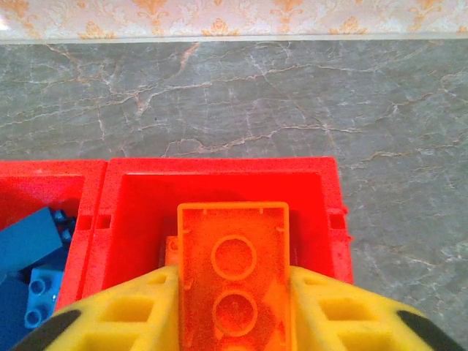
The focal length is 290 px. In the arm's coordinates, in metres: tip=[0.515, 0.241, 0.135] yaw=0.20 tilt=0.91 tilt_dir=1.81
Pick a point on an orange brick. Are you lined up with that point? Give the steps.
Orange brick: pixel (234, 264)
Where the gripper would land, going straight down: (238, 280)
Error right in the image ≈ 0.000 m
Error up in the image ≈ 0.003 m
Image right, in the arm's axes = (cos(yaw), sin(yaw)) = (cos(0.20), sin(0.20)) = (0.980, 0.199)
Image up, in the arm's axes = (-sin(yaw), cos(yaw)) = (-0.199, 0.980)
Move = error right * image right + error up * image up = 0.000 * (0.980, 0.199) + 0.003 * (-0.199, 0.980) = (-0.001, 0.003) m
Goal = tip + move = (0.515, 0.241) + (-0.001, 0.003) = (0.514, 0.244) m
Length of the move = sqrt((-0.001)^2 + 0.003^2) = 0.003 m
Lined up (within 0.02 m)? 0.003 < 0.02, so yes
